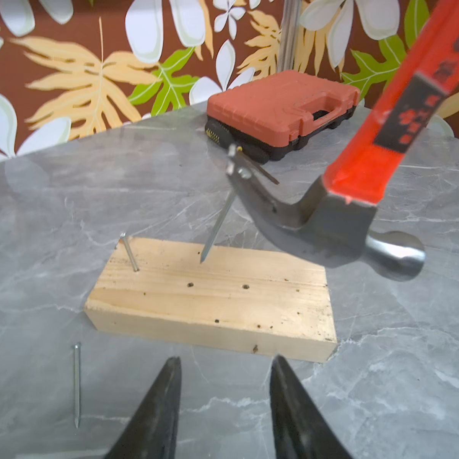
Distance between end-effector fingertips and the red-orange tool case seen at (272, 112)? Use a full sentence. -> Measured at the fingertips, my distance to the red-orange tool case seen at (272, 112) is 42.6 cm.
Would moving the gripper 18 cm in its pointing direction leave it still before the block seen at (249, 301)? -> No.
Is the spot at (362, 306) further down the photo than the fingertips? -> No.
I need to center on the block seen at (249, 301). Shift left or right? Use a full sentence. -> To grasp the block seen at (249, 301), the jaws have to slide right.
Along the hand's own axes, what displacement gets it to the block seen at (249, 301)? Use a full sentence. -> The TCP reaches the block seen at (249, 301) after a tool-frame translation of 2.1 cm right, 6.1 cm down and 10.2 cm forward.
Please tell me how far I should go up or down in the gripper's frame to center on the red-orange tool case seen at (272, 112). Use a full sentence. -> For the arm to point straight at the red-orange tool case seen at (272, 112), its up/down shift in the gripper's own frame is 5.2 cm up.
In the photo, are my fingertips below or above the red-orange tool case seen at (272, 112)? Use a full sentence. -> The fingertips appear below the red-orange tool case seen at (272, 112) in the photo.
